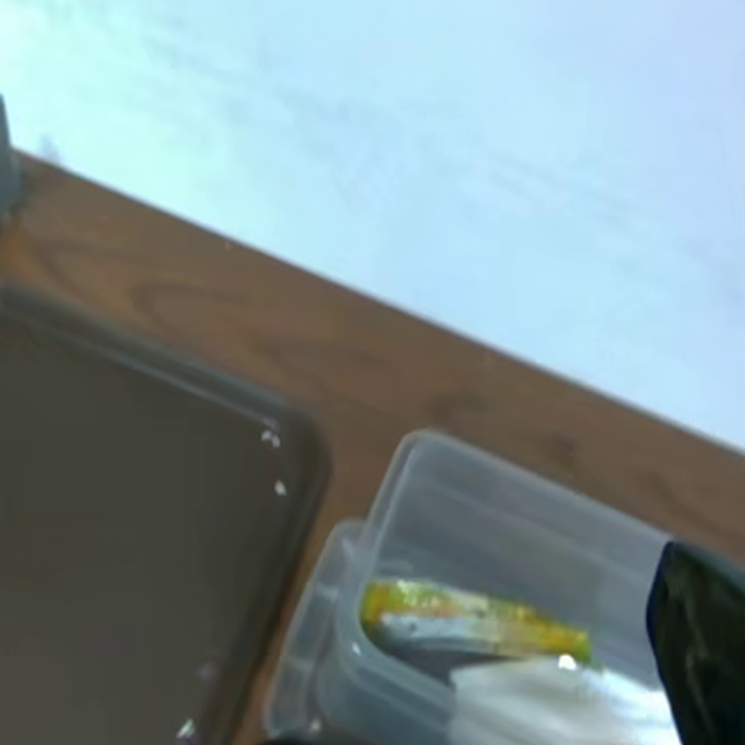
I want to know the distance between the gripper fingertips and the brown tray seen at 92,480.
roughly 36.9 centimetres
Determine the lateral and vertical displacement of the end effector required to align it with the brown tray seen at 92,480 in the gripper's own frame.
left by 11.0 centimetres, then down by 19.4 centimetres
